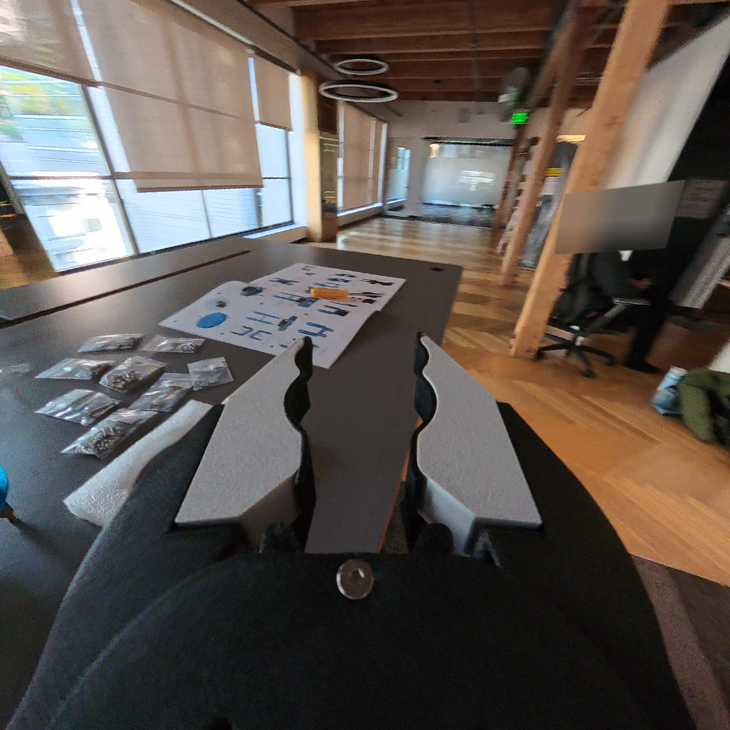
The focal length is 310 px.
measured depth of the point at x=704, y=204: 142.0in
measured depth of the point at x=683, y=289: 158.6in
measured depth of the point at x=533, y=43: 181.4in
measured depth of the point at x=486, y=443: 3.1in
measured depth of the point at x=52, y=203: 113.7in
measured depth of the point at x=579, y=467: 69.6in
